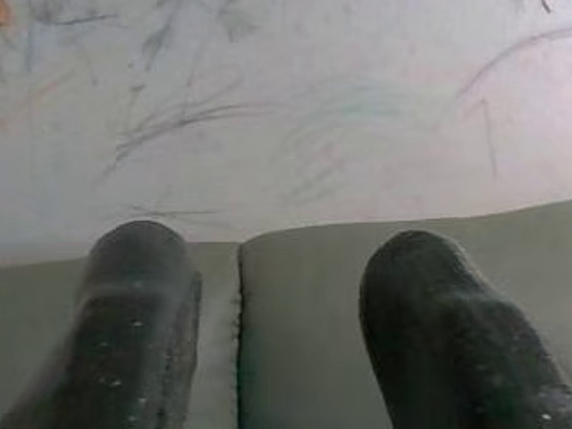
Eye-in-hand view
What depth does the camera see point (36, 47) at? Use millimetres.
915 millimetres.
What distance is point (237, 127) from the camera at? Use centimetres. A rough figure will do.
92 centimetres.
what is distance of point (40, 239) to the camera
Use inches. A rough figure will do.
36 inches.
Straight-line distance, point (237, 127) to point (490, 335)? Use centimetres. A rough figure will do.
86 centimetres.
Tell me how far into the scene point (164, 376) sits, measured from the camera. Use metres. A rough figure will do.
0.07 metres.
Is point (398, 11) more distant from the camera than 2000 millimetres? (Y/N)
N.
